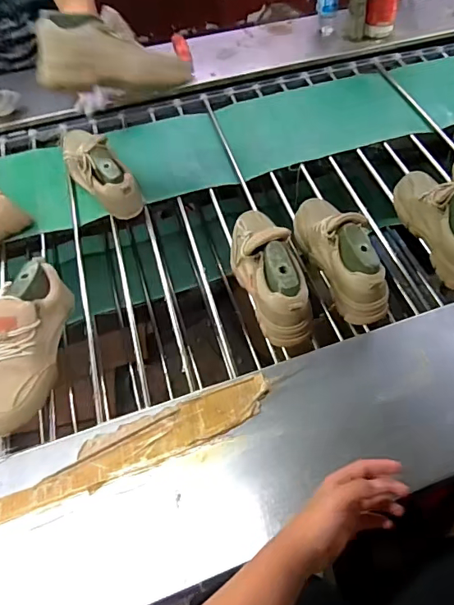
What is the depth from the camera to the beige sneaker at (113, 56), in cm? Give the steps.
Edge pixels: (36, 66), (192, 68)
Real span parallel to the image plane ≈ 29.3 cm
Span in the image = √((192 − 36)² + (68 − 66)²) = 156 px
Focal length ≈ 460 px
Distance = focal length × real span ÷ span in the image = 460 × 29.3 ÷ 156 = 86.4 cm
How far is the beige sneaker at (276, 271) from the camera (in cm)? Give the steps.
Edge pixels: (248, 210), (294, 350)
Real span parallel to the image plane ≈ 24.2 cm
Span in the image = √((294 − 248)² + (350 − 210)²) = 147 px
Distance = focal length × real span ÷ span in the image = 460 × 24.2 ÷ 147 = 75.7 cm
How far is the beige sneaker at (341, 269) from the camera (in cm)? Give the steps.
Edge pixels: (310, 198), (382, 319)
Real span parallel to the image plane ≈ 24.8 cm
Span in the image = √((382 − 310)² + (319 − 198)²) = 141 px
Distance = focal length × real span ÷ span in the image = 460 × 24.8 ÷ 141 = 80.9 cm
